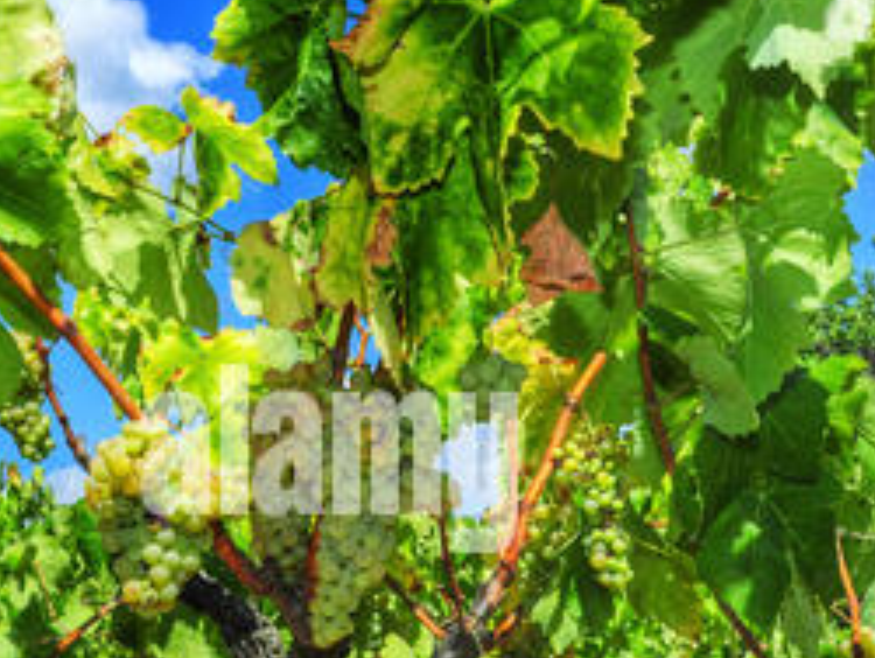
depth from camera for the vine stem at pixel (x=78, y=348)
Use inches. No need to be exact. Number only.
38
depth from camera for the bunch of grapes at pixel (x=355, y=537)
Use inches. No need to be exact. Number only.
43
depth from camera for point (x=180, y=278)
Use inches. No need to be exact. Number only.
49
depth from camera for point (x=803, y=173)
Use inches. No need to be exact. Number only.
40
